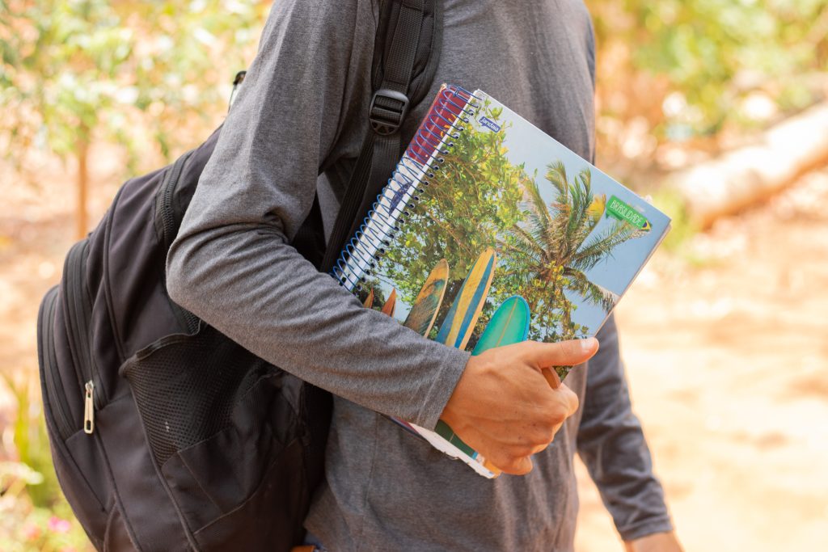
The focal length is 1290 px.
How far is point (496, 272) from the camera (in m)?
1.122
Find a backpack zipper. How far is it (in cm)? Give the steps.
Position in the image: (82, 331)
Opposite edges: (73, 245), (92, 430)
Apparent size = sqrt((92 - 73)^2 + (430 - 245)^2) = 186 px
Actual size ≈ 16.9 cm
Depth = focal length * actual size / apparent size = 1290 * 16.9 / 186 = 117.2 cm
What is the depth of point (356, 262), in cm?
113.4
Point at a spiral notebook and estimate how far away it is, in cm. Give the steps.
Position in the image: (494, 238)
Opposite edges: (335, 274), (653, 208)
Apparent size = sqrt((653 - 335)^2 + (274 - 208)^2) = 325 px
Actual size ≈ 28.2 cm
Depth = focal length * actual size / apparent size = 1290 * 28.2 / 325 = 111.9 cm
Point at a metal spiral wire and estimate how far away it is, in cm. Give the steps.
Position in the image: (405, 185)
Opposite edges: (342, 284), (466, 91)
Apparent size = sqrt((466 - 342)^2 + (284 - 91)^2) = 229 px
Actual size ≈ 19.9 cm
Depth = focal length * actual size / apparent size = 1290 * 19.9 / 229 = 112.1 cm
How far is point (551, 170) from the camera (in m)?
1.102
